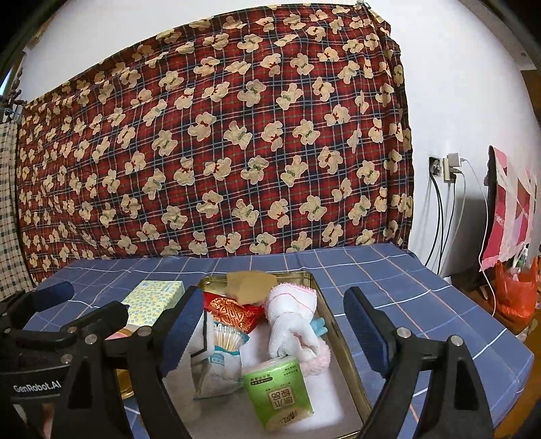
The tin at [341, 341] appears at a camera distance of 8 in.
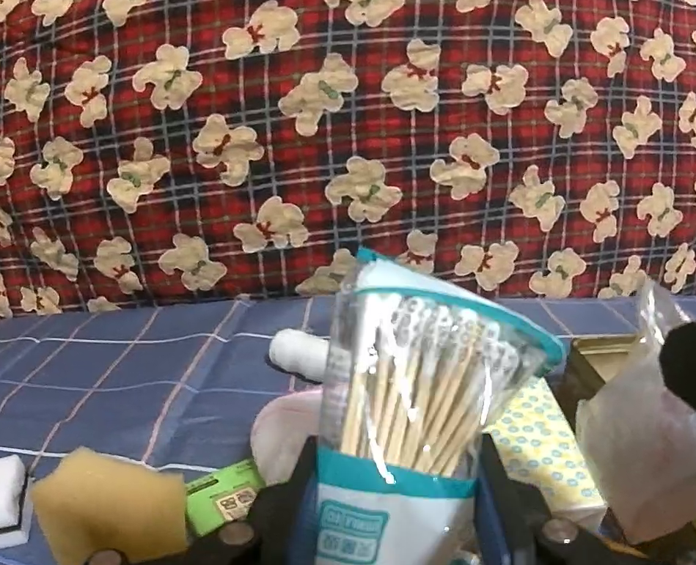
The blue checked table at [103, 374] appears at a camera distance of 14 in.
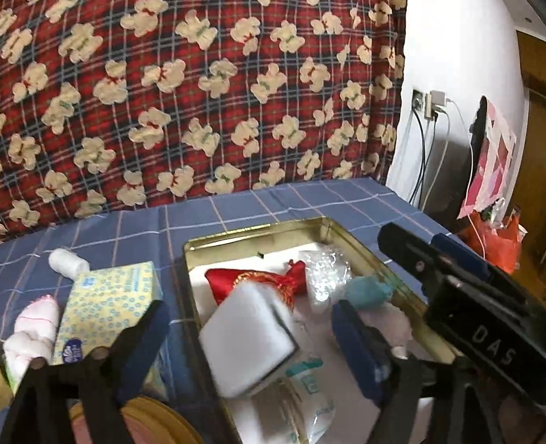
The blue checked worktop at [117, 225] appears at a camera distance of 14 in.
